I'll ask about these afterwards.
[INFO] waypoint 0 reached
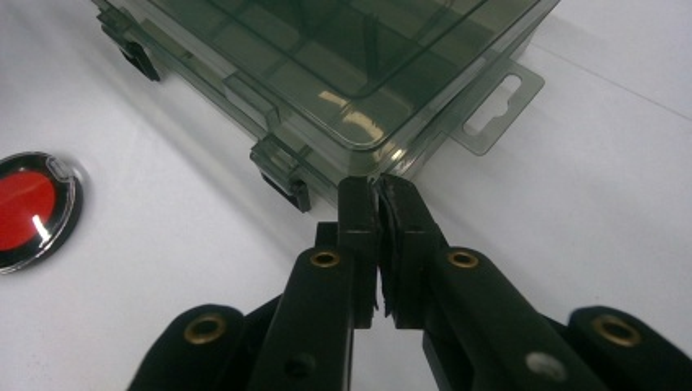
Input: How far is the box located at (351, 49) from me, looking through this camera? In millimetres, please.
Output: The box located at (351, 49) has a depth from the camera of 183 mm.
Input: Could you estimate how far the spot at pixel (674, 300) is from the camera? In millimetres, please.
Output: The spot at pixel (674, 300) sits 131 mm from the camera.
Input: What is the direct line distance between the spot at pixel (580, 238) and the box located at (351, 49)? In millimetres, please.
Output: A string stretched from the spot at pixel (580, 238) to the box located at (351, 49) would measure 137 mm.
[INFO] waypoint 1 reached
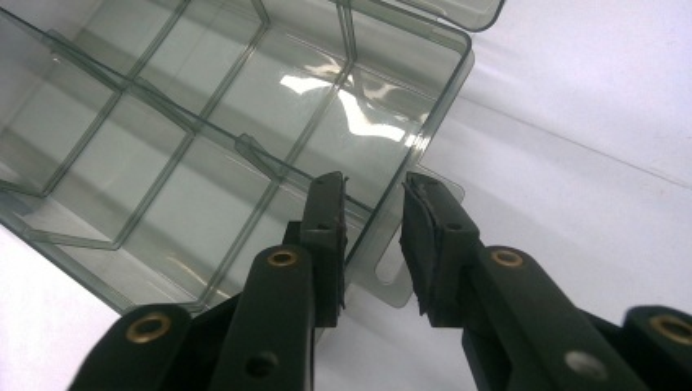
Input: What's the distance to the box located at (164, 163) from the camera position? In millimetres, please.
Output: From the lens, the box located at (164, 163) is about 160 mm away.
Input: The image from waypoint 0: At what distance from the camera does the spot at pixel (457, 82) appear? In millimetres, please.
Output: In camera coordinates, the spot at pixel (457, 82) has a depth of 119 mm.
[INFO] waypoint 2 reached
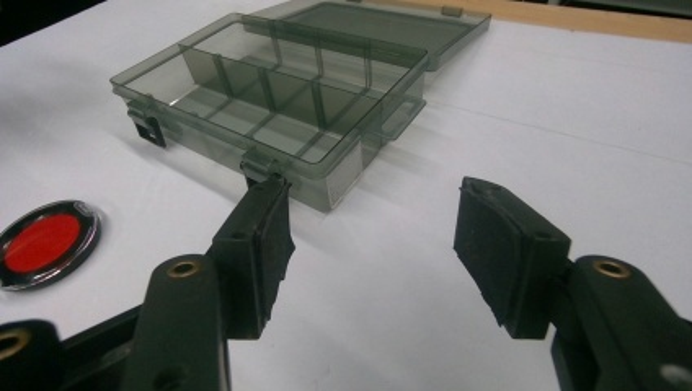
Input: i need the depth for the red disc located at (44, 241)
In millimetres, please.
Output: The depth at the red disc located at (44, 241) is 205 mm.
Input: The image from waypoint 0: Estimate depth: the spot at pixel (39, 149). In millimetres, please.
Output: Seen from the camera, the spot at pixel (39, 149) lies at a depth of 189 mm.
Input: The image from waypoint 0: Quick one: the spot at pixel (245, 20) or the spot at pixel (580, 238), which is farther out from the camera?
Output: Looking at the spot at pixel (580, 238) and the spot at pixel (245, 20), the one further back is the spot at pixel (245, 20).
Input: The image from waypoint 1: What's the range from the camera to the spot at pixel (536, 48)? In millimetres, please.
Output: Relative to the camera, the spot at pixel (536, 48) sits at a depth of 150 mm.
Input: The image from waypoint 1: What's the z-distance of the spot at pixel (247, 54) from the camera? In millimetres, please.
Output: In camera coordinates, the spot at pixel (247, 54) has a depth of 167 mm.
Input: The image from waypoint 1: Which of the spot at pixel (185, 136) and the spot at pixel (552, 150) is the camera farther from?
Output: Out of the spot at pixel (185, 136) and the spot at pixel (552, 150), the one further from the camera is the spot at pixel (185, 136).
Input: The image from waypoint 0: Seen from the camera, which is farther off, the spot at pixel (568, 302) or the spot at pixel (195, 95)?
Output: Of the spot at pixel (568, 302) and the spot at pixel (195, 95), the more remote from the camera is the spot at pixel (195, 95).
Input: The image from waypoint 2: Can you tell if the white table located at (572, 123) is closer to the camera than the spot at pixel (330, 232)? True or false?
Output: false
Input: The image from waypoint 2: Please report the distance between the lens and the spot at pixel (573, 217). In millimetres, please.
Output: The photo places the spot at pixel (573, 217) at a depth of 188 mm.
